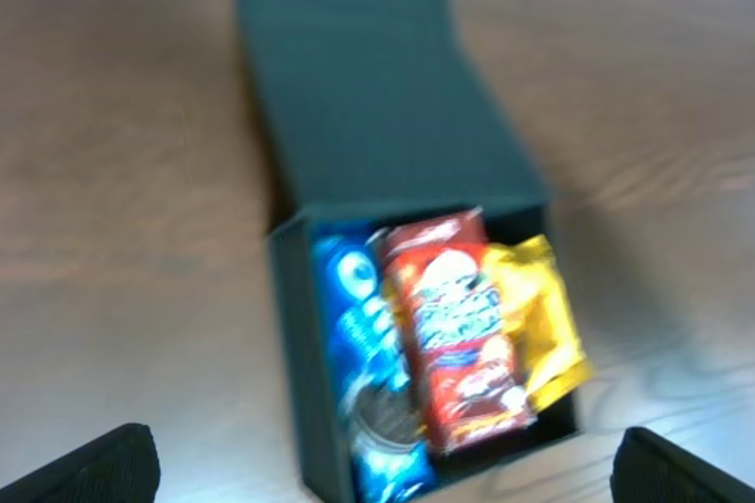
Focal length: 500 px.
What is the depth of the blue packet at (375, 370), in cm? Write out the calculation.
Physical size ≈ 4.5 cm
Endpoints: (333, 380), (406, 364)
Size in pixels = √((406 − 333)² + (380 − 364)²) = 75 px
Distance from the camera = focal length × physical size ÷ size in pixels = 500 × 4.5 ÷ 75 = 30.0 cm
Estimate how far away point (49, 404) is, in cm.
28.7
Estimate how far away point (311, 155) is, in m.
0.306
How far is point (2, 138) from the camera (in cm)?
28.6
